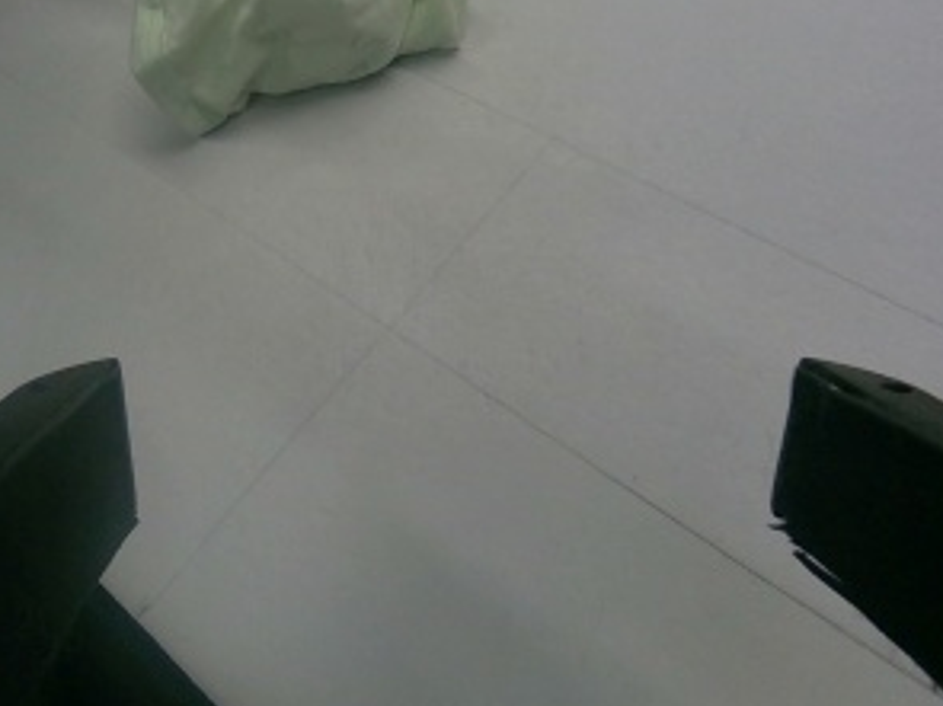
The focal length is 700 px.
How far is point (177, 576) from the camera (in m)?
0.191
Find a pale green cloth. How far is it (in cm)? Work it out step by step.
Pixel: (250, 27)
Edge pixels: (132, 47), (455, 47)
Size in the image = 455 − 132 = 323 px
Real size ≈ 11.9 cm
Distance = focal length × real size ÷ size in the image = 700 × 11.9 ÷ 323 = 25.8 cm
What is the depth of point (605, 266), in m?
0.221
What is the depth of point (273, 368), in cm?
21.7
